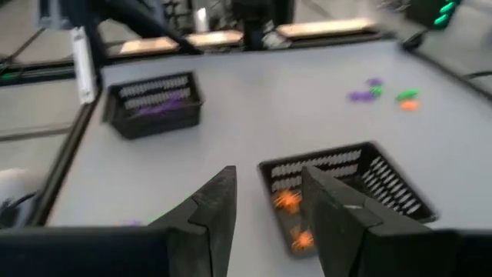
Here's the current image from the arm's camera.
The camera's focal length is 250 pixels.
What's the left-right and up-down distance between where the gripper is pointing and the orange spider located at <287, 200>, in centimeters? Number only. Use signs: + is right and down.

(4.1, 12.8)

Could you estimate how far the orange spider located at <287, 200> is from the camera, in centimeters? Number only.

31.1

